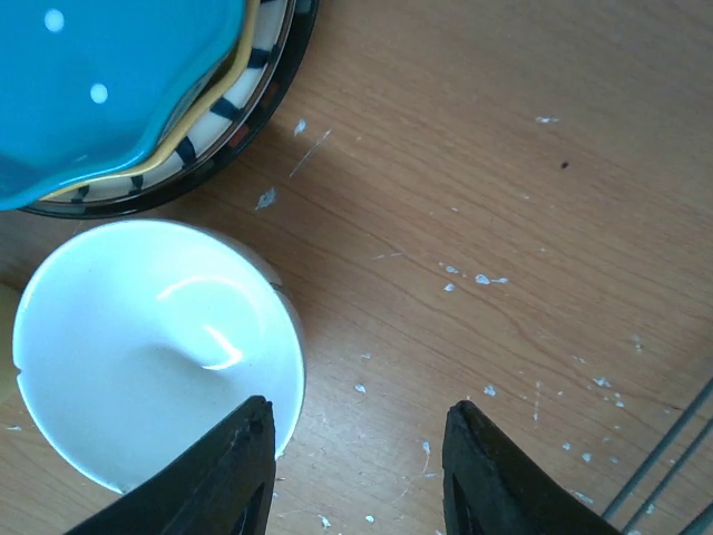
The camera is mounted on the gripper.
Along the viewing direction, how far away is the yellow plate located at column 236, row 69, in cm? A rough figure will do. 16 centimeters.
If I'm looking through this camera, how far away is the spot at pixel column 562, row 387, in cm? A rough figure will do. Its depth is about 22 centimeters.
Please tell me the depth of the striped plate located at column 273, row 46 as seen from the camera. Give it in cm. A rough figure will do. Somewhere near 17 centimeters.
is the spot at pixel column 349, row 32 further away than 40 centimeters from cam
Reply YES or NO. NO
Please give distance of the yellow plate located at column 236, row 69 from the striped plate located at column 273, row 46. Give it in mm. Close to 22 millimeters.
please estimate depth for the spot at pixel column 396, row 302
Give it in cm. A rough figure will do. Close to 22 centimeters.
